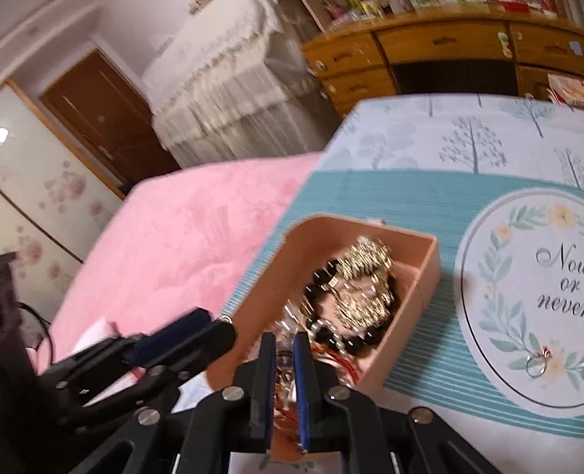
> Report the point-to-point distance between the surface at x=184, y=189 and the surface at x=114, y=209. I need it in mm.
about 1688 millimetres
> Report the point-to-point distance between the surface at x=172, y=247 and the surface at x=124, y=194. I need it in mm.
about 2048 millimetres
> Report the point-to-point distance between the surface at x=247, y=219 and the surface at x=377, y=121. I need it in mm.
about 369 millimetres
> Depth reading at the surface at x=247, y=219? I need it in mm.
about 634 millimetres
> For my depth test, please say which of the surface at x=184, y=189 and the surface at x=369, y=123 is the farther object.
the surface at x=184, y=189
